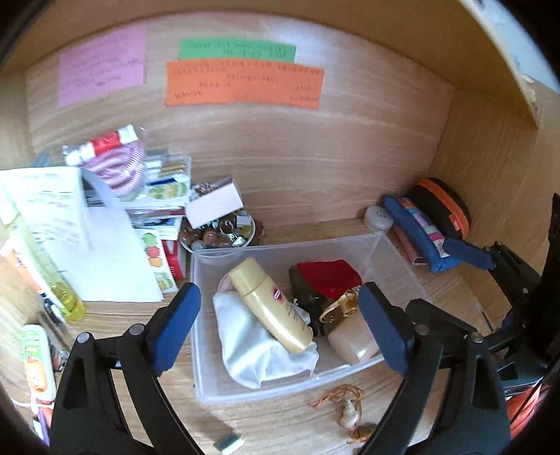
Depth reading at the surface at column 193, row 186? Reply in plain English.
From the lens, the surface at column 193, row 186 is about 29.6 centimeters away.

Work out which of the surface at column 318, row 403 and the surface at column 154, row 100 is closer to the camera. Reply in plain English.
Looking at the surface at column 318, row 403 and the surface at column 154, row 100, what sits nearer the lens is the surface at column 318, row 403.

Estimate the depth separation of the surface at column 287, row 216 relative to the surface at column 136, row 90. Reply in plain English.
The surface at column 287, row 216 is more remote from the camera than the surface at column 136, row 90 by 20.2 centimeters.

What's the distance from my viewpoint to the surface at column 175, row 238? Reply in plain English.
The z-distance from the camera to the surface at column 175, row 238 is 22.0 centimeters.

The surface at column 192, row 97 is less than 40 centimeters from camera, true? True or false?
True

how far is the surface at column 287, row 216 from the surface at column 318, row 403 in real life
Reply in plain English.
From the surface at column 318, row 403 to the surface at column 287, row 216 it is 30.1 centimeters.

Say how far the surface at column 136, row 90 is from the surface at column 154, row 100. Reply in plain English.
The surface at column 154, row 100 lies at a distance from the surface at column 136, row 90 of about 3.1 centimeters.

